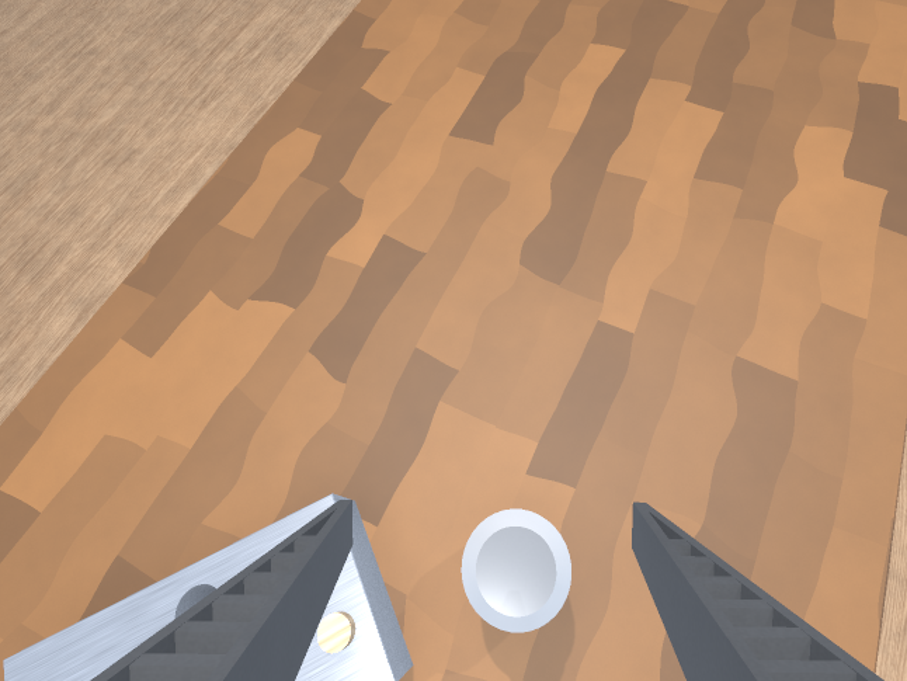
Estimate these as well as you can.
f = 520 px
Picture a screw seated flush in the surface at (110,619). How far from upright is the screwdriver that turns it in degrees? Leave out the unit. 0
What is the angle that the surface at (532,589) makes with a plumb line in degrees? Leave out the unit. 90
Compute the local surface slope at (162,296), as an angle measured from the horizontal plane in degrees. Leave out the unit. 0
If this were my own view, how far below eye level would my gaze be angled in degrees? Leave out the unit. 67
